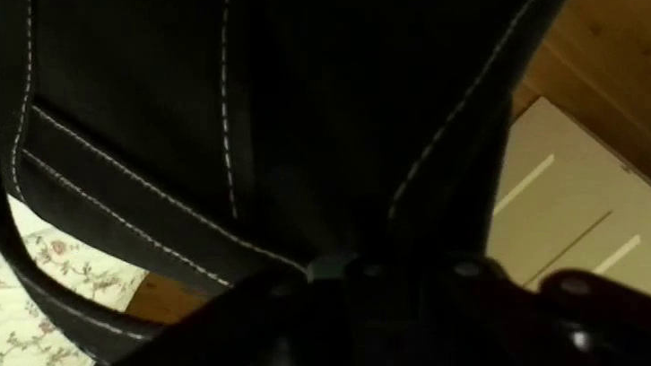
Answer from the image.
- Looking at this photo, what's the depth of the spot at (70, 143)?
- roughly 0.191 meters
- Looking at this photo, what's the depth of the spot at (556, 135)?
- roughly 2.229 meters
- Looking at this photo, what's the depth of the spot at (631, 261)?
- roughly 1.919 meters
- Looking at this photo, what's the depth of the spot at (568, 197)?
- roughly 2.099 meters
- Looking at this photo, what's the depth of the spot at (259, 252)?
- roughly 0.173 meters
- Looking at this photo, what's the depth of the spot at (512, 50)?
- roughly 0.145 meters
